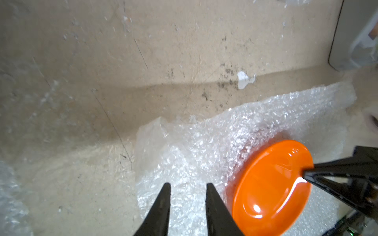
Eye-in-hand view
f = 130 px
Would you need to slide right to line up with the plate at (272, 190)?
Yes
Tell me how far into the scene the plate at (272, 190) sits, measured from the camera. Measure in centimetres.
21.4 centimeters
